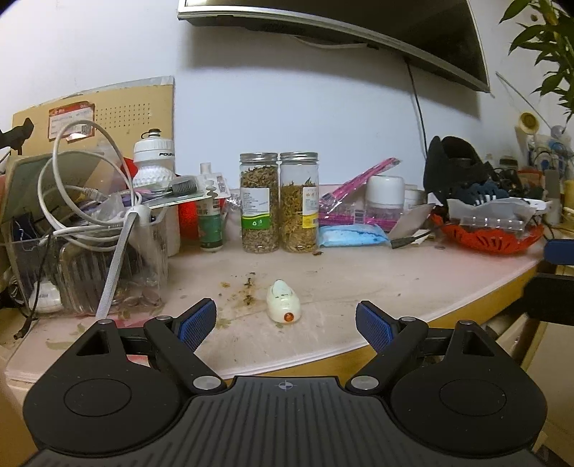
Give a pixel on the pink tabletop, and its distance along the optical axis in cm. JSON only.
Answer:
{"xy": [377, 280], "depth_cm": 29.7}

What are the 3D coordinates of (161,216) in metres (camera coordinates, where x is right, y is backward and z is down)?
(-0.120, -0.240, -0.024)

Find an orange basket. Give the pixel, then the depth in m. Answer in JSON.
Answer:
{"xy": [492, 240], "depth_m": 0.331}

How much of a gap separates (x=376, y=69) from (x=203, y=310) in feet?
2.346

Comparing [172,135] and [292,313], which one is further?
[172,135]

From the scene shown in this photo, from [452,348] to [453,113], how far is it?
913 millimetres

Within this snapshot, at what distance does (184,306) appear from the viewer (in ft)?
0.798

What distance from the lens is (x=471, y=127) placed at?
0.719 metres

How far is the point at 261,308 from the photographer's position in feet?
0.805

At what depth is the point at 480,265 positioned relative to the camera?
320 millimetres

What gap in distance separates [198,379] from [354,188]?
49.8 centimetres

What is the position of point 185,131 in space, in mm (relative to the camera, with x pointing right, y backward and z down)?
(-201, -481, -222)

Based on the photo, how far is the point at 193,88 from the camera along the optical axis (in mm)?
461

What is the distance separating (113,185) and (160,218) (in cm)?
19.0

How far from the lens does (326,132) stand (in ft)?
1.874

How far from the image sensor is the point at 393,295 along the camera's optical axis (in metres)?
0.257

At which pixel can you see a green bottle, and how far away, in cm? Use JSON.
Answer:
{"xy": [211, 226], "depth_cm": 40.5}

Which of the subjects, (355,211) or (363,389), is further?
(355,211)

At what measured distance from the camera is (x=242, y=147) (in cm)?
52.5

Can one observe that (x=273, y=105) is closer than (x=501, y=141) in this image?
Yes
